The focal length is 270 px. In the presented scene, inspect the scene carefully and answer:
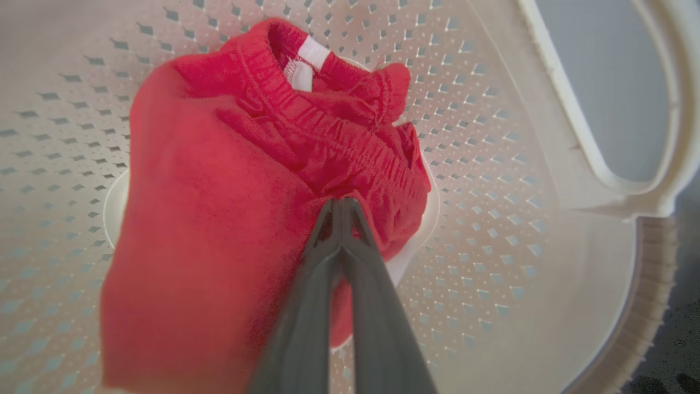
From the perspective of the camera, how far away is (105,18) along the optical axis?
103 millimetres

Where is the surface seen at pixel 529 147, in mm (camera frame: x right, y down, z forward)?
(94, -22, 138)

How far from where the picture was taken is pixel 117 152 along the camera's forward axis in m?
0.191

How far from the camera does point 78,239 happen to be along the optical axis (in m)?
0.174

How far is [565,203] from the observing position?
12.8cm

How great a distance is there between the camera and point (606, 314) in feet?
0.348

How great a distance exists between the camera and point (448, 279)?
189mm

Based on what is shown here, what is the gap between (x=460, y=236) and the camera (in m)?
0.203

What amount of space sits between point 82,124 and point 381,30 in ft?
0.622

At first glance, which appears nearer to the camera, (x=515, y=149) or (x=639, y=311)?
(x=639, y=311)

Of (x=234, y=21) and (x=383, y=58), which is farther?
(x=383, y=58)

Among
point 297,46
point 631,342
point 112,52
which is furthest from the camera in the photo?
point 297,46

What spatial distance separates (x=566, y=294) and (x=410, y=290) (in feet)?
0.327

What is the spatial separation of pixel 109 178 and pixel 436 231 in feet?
0.861

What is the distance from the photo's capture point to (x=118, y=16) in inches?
4.15

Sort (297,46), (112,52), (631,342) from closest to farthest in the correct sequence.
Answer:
(631,342), (112,52), (297,46)

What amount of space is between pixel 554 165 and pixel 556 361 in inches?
3.46

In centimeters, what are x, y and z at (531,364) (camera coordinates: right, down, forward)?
(8.3, 7.9, 11.8)

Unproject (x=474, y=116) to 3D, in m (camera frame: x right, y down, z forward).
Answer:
(0.077, -0.045, 0.165)

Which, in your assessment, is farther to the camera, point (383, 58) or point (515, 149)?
point (383, 58)

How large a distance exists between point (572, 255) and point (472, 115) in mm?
92

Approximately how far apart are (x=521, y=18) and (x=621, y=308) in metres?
0.125

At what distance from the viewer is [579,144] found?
11.2cm
